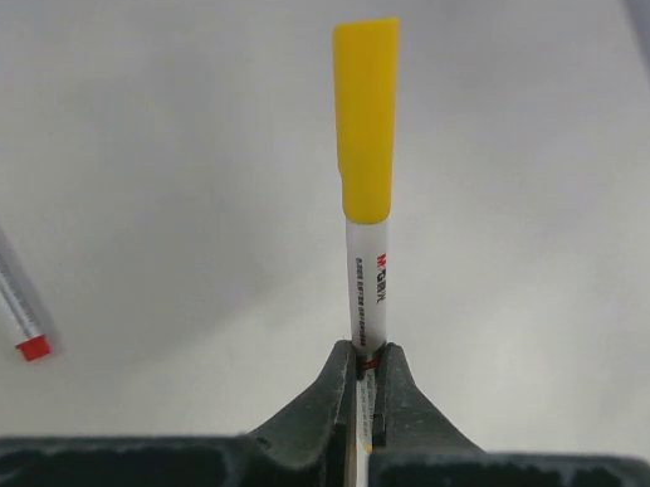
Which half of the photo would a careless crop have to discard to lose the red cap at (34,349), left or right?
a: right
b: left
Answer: b: left
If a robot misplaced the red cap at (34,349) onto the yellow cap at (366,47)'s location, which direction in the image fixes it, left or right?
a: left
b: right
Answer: a: left
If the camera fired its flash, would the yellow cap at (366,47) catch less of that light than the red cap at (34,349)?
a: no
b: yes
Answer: a: no
